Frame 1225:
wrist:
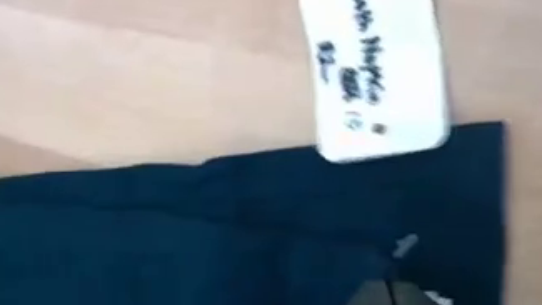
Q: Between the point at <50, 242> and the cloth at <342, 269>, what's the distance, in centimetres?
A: 11.6
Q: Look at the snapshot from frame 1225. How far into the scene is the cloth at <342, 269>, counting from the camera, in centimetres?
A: 15.1
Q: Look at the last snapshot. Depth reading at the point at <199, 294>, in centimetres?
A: 17.8
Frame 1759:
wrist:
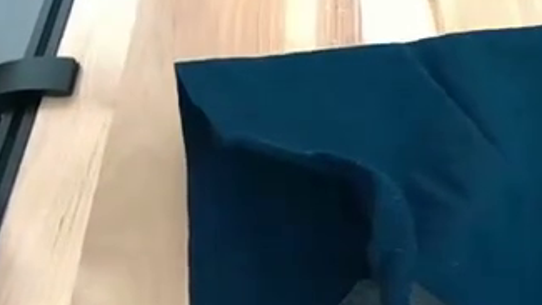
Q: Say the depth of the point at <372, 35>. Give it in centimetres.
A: 31.2
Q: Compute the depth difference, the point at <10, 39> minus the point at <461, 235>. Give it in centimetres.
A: 141.1
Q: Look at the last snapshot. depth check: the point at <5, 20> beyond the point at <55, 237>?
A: Yes.
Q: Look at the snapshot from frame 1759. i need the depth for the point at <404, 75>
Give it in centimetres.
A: 27.3
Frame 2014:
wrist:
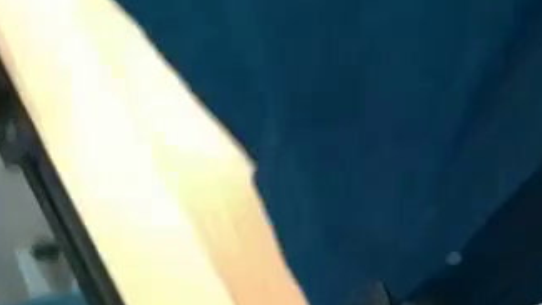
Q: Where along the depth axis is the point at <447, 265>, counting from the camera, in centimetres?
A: 11.8
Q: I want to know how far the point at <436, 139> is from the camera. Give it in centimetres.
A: 12.2
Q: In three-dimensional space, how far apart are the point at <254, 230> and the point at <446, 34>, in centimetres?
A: 7.4
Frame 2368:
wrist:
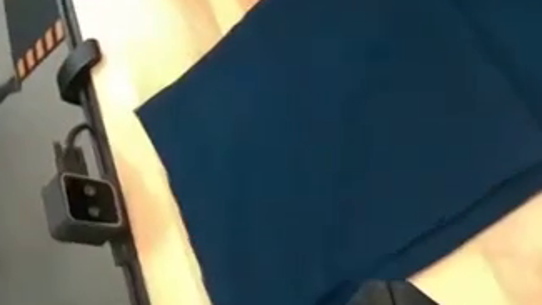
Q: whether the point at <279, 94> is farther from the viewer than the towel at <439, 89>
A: Yes.
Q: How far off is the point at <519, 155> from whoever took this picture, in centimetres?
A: 26.4
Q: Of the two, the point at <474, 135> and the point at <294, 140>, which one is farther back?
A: point at <294, 140>
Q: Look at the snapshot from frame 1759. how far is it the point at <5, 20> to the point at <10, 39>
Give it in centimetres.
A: 8.4
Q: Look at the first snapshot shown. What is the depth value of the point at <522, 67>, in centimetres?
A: 12.4
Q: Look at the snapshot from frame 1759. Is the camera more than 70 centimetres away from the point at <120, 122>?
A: No.
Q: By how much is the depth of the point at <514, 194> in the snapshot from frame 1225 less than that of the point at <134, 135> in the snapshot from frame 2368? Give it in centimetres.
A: 32.9
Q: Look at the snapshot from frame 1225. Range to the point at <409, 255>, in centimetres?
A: 14.0
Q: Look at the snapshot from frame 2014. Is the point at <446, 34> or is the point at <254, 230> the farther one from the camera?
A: point at <254, 230>
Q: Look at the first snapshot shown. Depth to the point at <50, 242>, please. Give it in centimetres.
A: 20.8
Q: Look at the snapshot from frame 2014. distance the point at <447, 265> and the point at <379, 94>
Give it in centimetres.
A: 4.4
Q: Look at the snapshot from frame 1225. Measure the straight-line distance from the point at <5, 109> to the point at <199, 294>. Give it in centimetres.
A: 10.1
